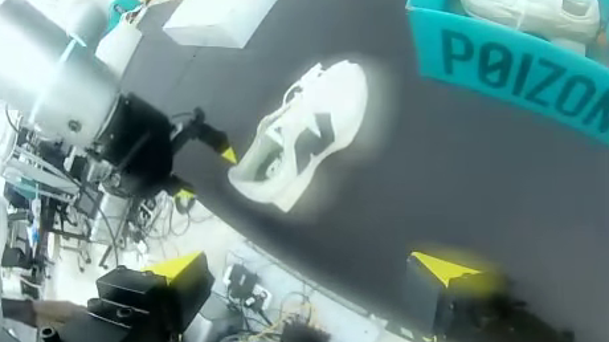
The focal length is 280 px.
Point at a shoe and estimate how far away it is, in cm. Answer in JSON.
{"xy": [315, 122], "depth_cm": 43.1}
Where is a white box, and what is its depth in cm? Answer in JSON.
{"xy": [224, 9], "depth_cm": 63.2}
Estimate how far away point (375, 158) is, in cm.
44.2
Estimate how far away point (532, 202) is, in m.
0.310
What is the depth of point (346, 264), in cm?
40.4
